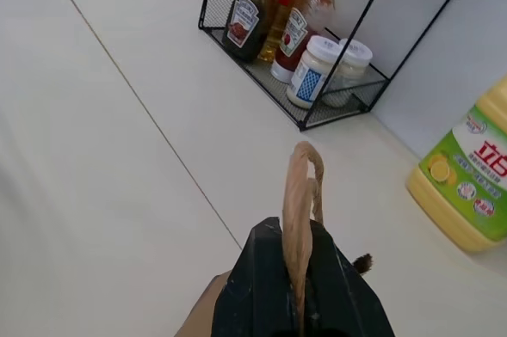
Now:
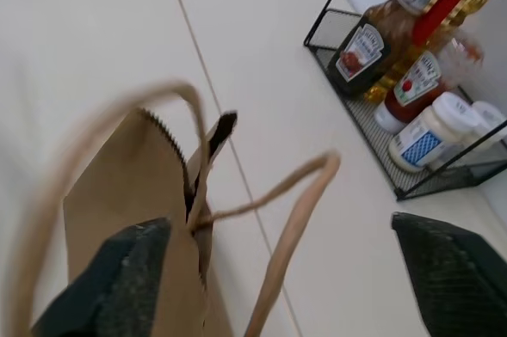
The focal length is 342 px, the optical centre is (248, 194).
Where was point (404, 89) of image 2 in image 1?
[285, 43]
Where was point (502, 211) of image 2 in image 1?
[390, 123]
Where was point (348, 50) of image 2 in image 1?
[233, 21]
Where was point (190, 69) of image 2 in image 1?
[99, 62]
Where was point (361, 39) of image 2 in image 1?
[240, 10]
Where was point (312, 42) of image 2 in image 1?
[205, 24]
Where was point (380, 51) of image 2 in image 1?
[257, 15]
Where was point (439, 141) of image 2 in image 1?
[319, 75]
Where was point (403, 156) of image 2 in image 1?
[297, 95]
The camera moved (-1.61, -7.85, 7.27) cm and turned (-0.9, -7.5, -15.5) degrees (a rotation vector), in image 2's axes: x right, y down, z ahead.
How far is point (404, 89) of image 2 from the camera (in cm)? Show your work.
Same point in image 1: (285, 43)
Lens distortion: small
Corrected for the turn = (285, 43) rotated by (0.9, 7.5, 15.5) degrees = (373, 54)
Shift in y = 54 - 89 = -35 px
Pixels from centre = 54 - 194 = -140 px
Depth = (focal length · move down - pixels from centre · move ahead) / shift = (342 · (-7.85) - (-140) · 7.27) / (-35) = (-2684.7 - (-1017.8)) / (-35) = -1666.9 / (-35) = 47.6 cm
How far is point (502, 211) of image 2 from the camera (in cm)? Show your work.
Same point in image 1: (390, 123)
Lens distortion: small
Corrected for the turn = (390, 123) rotated by (0.9, 7.5, 15.5) degrees = (462, 162)
Shift in y = 162 - 211 = -49 px
Pixels from centre = 162 - 194 = -32 px
Depth = (focal length · move down - pixels from centre · move ahead) / shift = (342 · (-7.85) - (-32) · 7.27) / (-49) = (-2684.7 - (-232.64)) / (-49) = -2452.06 / (-49) = 50.0 cm
